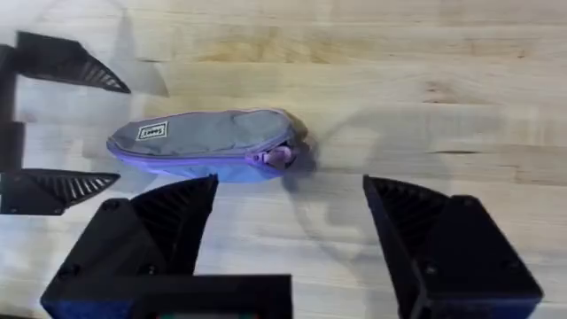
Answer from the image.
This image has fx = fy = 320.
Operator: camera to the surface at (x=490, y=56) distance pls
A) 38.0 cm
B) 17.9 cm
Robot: A
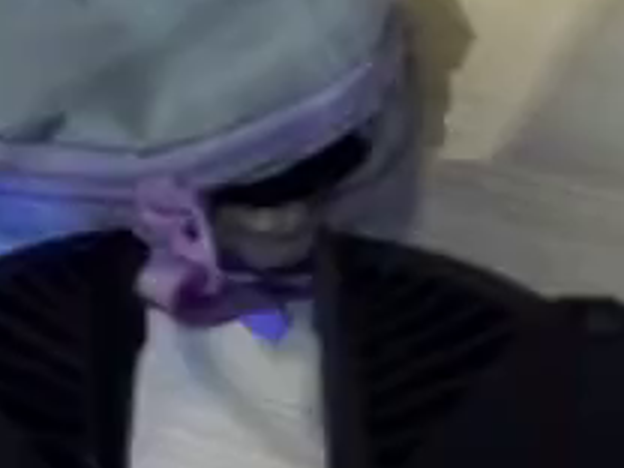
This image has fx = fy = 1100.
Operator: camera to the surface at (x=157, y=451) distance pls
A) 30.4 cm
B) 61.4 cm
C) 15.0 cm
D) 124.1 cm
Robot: A
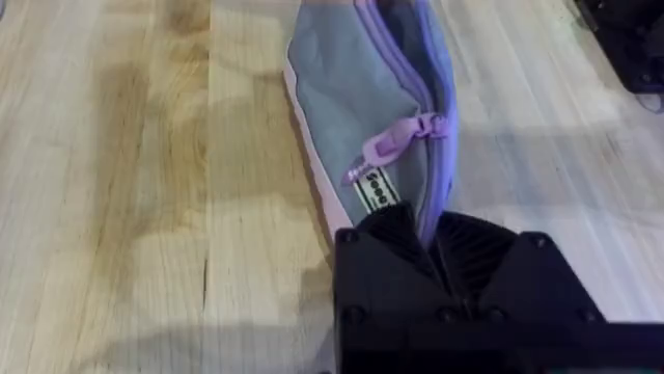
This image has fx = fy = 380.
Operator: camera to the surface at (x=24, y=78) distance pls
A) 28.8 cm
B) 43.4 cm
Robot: A
